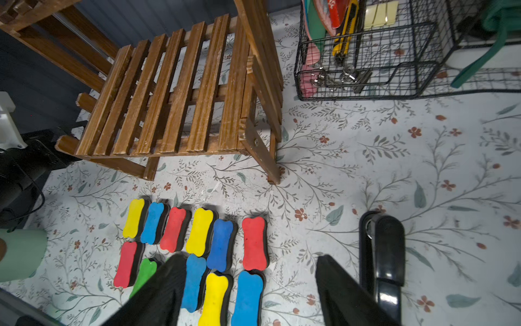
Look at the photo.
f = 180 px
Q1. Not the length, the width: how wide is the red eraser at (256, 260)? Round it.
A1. 0.04 m

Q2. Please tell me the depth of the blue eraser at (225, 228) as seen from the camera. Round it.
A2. 0.31 m

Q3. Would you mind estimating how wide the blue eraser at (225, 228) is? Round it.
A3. 0.04 m

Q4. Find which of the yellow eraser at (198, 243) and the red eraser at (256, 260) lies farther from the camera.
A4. the yellow eraser

